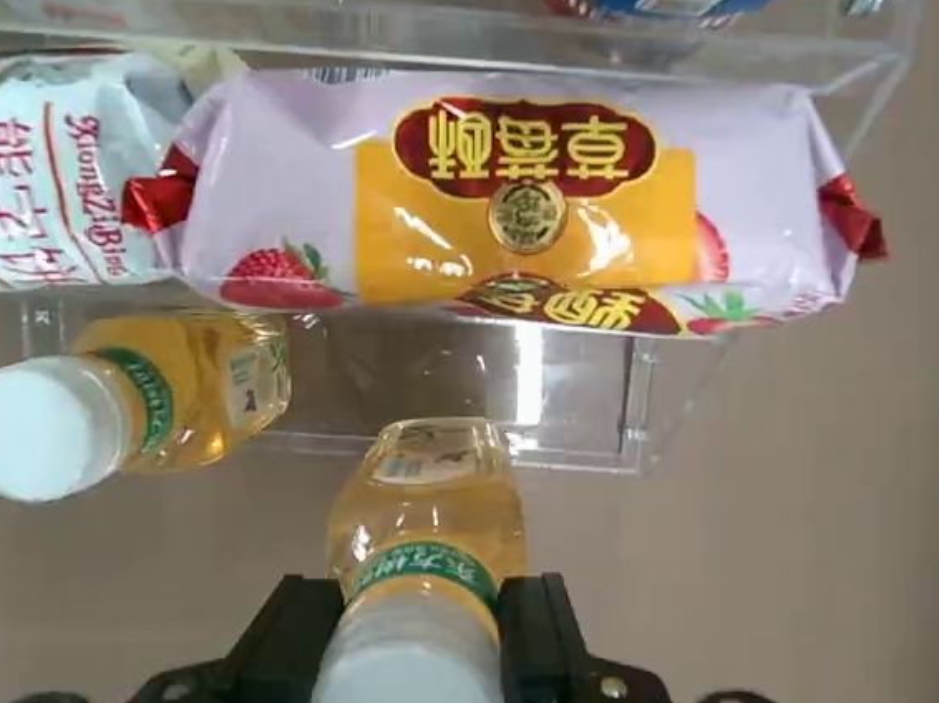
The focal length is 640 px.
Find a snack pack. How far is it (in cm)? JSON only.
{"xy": [559, 201], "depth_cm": 15.1}
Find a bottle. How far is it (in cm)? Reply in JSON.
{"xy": [153, 393], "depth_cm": 21.0}
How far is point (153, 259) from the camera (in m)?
0.16
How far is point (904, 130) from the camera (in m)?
0.32
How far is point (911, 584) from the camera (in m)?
0.36
